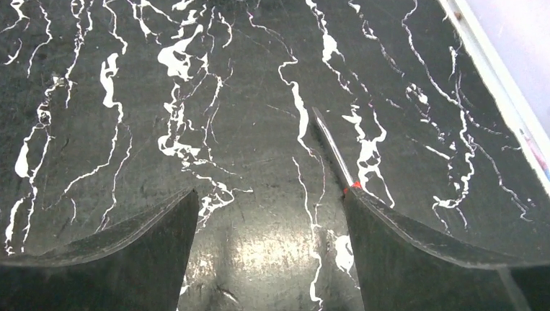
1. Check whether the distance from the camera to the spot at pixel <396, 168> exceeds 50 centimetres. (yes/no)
no
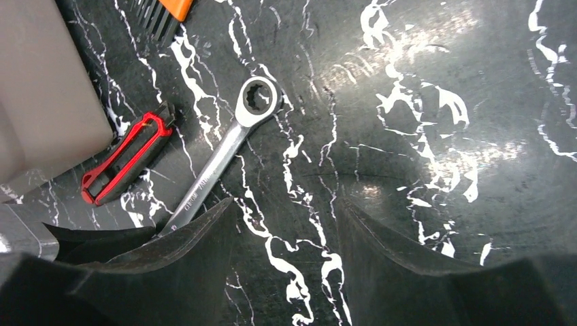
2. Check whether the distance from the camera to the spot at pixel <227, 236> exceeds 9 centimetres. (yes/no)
yes
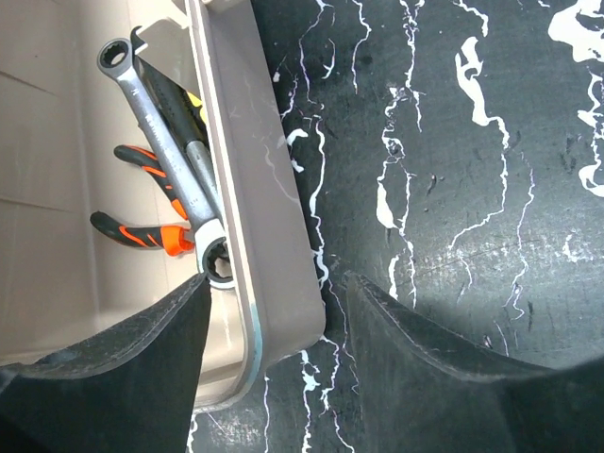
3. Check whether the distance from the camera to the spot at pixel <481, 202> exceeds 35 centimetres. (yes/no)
no
